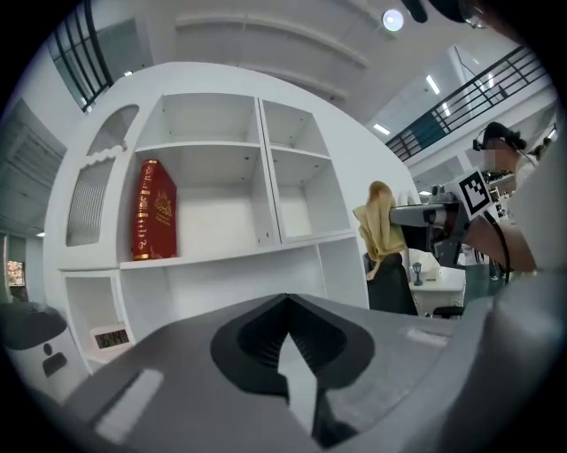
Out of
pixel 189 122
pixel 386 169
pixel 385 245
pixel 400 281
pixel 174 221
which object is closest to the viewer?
pixel 385 245

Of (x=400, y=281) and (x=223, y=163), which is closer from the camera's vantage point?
(x=223, y=163)

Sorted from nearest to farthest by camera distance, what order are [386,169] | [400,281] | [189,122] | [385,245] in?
[385,245]
[189,122]
[400,281]
[386,169]

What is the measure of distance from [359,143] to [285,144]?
791 millimetres

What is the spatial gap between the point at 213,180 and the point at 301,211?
1.402 feet

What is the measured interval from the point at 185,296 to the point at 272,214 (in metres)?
0.477

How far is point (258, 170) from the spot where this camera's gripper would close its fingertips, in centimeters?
40.8

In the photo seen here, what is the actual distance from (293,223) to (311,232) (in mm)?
104

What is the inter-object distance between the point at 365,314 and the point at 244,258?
1.741 ft

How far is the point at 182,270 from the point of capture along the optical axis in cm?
43.9

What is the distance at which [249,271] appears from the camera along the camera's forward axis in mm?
535

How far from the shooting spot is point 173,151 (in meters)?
0.288

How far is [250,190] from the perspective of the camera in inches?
22.72

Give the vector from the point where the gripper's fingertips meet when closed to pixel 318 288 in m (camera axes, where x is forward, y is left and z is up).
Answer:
(0.517, -0.161, -0.254)

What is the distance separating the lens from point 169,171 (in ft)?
1.144

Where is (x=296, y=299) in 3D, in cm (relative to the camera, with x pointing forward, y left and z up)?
(9.3, -0.9, -5.4)

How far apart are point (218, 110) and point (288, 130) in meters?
0.365

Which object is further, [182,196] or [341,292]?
[341,292]

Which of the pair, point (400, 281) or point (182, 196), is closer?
point (182, 196)

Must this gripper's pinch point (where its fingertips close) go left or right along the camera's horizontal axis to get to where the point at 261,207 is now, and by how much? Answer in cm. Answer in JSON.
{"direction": "left", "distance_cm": 8.1}

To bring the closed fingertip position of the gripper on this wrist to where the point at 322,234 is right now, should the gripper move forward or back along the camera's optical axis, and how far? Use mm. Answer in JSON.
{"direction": "forward", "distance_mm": 287}

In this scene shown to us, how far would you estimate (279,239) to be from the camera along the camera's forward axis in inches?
13.38

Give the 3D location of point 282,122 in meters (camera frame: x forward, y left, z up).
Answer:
(0.570, 0.013, 0.533)

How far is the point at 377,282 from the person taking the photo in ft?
2.033

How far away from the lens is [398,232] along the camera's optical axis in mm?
189

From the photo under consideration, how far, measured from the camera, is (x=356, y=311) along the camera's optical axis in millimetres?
66

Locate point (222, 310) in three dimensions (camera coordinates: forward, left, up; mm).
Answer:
(71, 38, -52)
